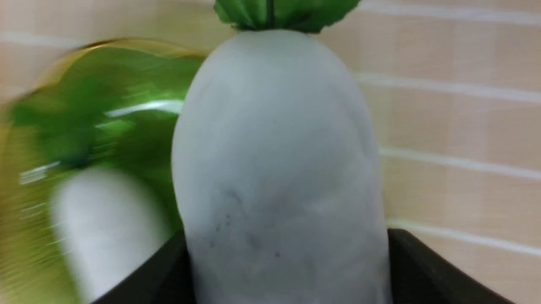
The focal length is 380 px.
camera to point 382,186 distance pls 225 mm.
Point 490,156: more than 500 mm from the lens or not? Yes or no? No.
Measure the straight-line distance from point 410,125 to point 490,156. 47 mm.
